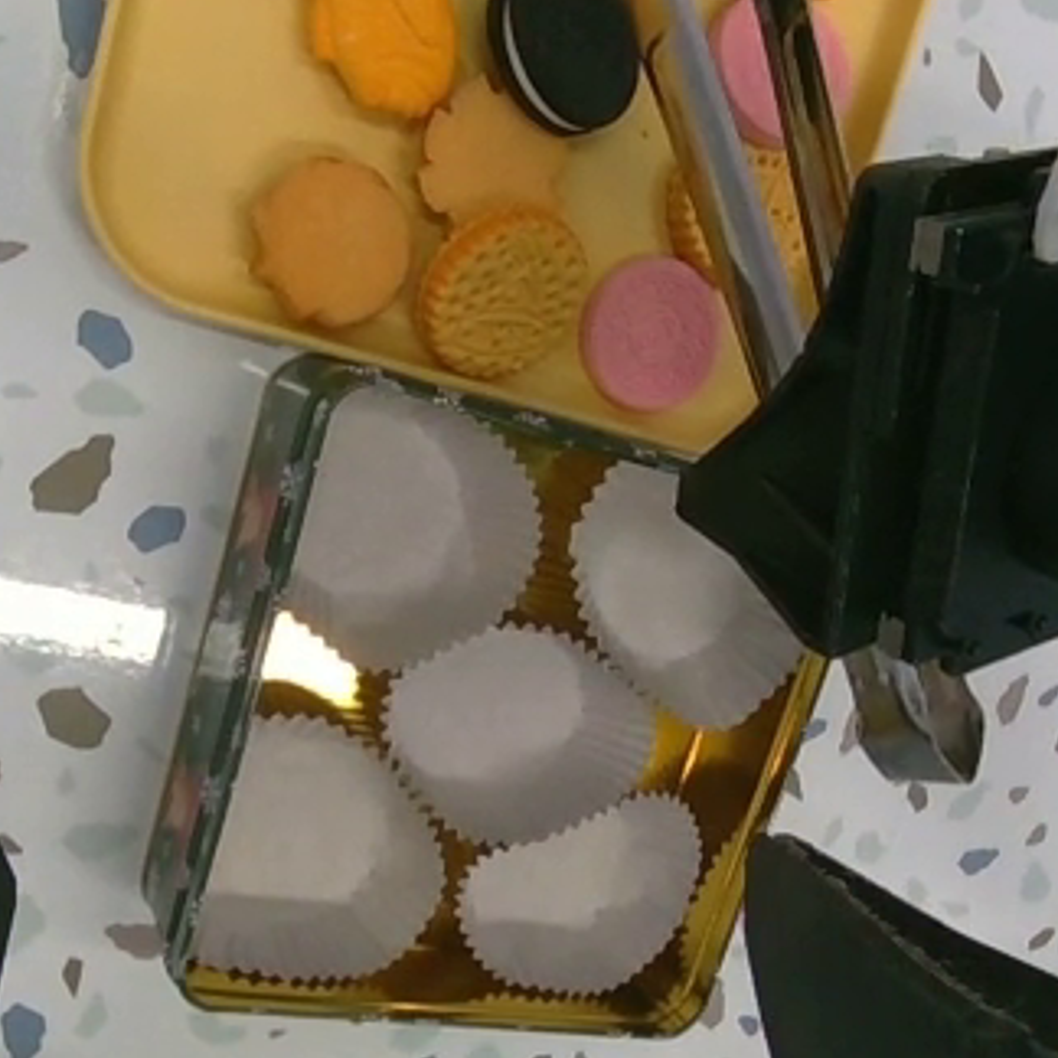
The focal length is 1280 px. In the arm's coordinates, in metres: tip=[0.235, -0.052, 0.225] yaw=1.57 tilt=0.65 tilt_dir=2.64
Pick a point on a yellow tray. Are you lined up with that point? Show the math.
Yellow tray: pixel (213, 96)
Going straight down, the gripper lands at: (124, 522)
Gap right in the picture ≈ 0.027 m
Gap up in the picture ≈ 0.106 m
Picture right, in the arm's axes = (cos(yaw), sin(yaw)) = (cos(1.57), sin(1.57)) = (0.001, 1.000)
Picture up, in the arm's axes = (-sin(yaw), cos(yaw)) = (-1.000, 0.001)
Move = gap right × picture right + gap up × picture up = 0.027 × (0.001, 1.000) + 0.106 × (-1.000, 0.001) = (-0.106, 0.027) m
Goal = tip + move = (0.235, -0.052) + (-0.106, 0.027) = (0.129, -0.025) m
Length of the move = √((-0.106)² + 0.027²) = 0.109 m
Lined up (within 0.02 m)? 0.109 ≥ 0.02, so no
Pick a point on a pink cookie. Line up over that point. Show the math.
Pink cookie: pixel (651, 324)
Going straight down, the gripper lands at: (124, 522)
Gap right in the picture ≈ 0.151 m
Gap up in the picture ≈ 0.050 m
Picture right, in the arm's axes = (cos(yaw), sin(yaw)) = (cos(1.57), sin(1.57)) = (0.001, 1.000)
Picture up, in the arm's axes = (-sin(yaw), cos(yaw)) = (-1.000, 0.001)
Move = gap right × picture right + gap up × picture up = 0.151 × (0.001, 1.000) + 0.050 × (-1.000, 0.001) = (-0.050, 0.151) m
Goal = tip + move = (0.235, -0.052) + (-0.050, 0.151) = (0.185, 0.099) m
Length of the move = √((-0.050)² + 0.151²) = 0.159 m
Lined up already (within 0.02 m)? 0.159 ≥ 0.02, so no
